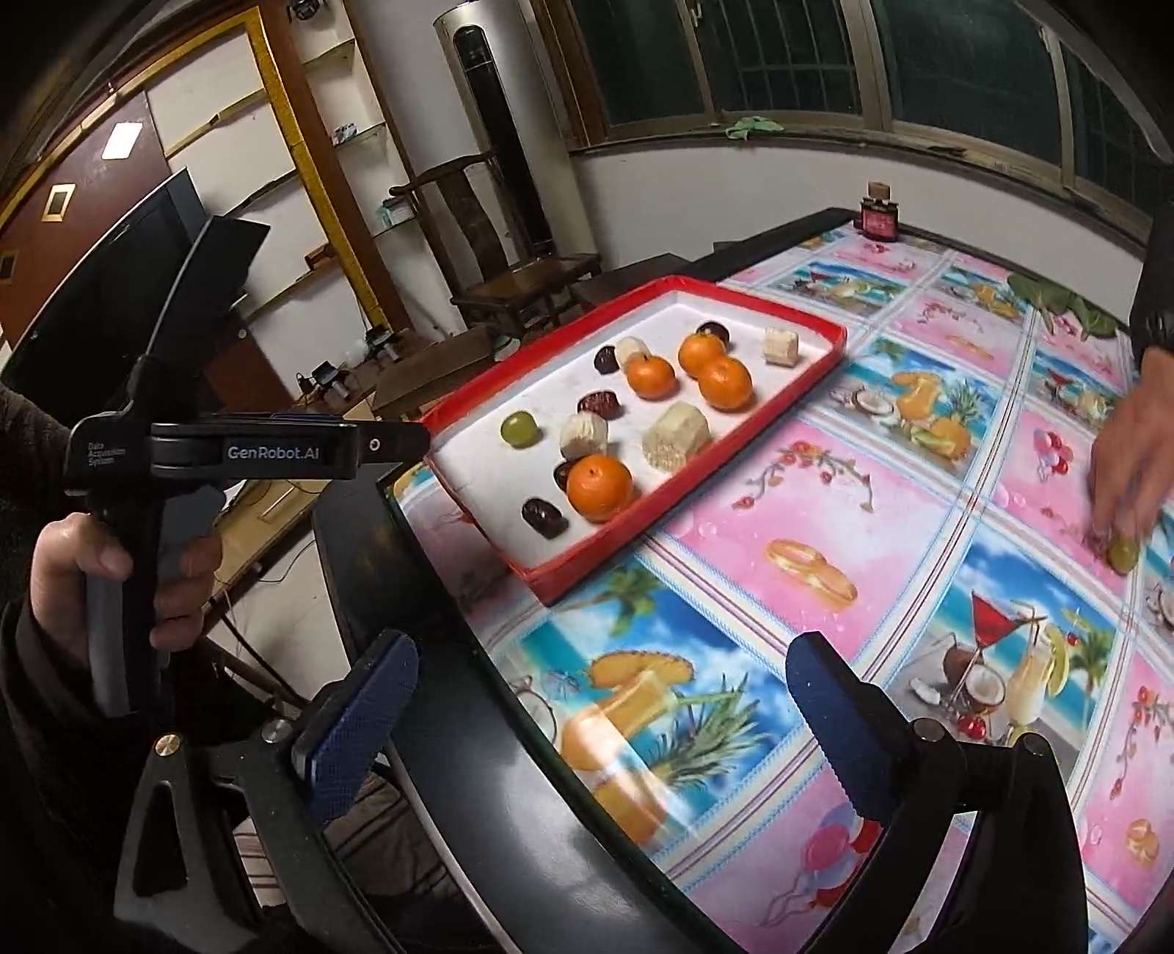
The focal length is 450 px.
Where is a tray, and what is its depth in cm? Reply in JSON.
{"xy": [552, 372], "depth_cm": 38.3}
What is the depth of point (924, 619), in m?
0.172
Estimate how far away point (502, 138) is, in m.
1.320
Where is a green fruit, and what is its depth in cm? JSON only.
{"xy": [519, 428], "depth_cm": 31.3}
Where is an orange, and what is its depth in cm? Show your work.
Position in the image: (596, 481)
Endpoints: (575, 510), (621, 463)
Span in pixels = sqrt((621 - 575)^2 + (510 - 463)^2) = 66 px
Real span ≈ 3.6 cm
Distance = focal length * real span / span in pixels = 450 * 3.6 / 66 = 24.5 cm
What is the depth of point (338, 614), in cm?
26.1
